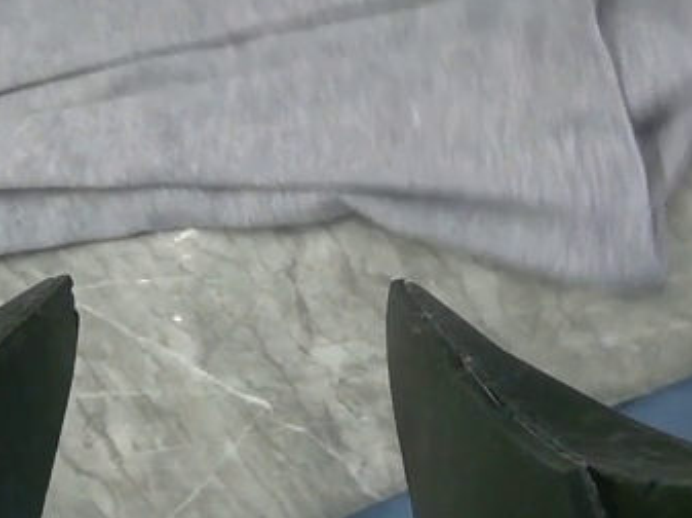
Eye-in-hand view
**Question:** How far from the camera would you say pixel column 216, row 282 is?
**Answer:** The camera is 29.2 cm from pixel column 216, row 282.

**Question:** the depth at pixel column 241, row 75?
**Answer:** Around 28.8 cm.

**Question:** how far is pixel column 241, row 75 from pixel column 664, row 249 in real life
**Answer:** That's roughly 15.3 cm.

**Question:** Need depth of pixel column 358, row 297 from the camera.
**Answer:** The camera is 28.3 cm from pixel column 358, row 297.

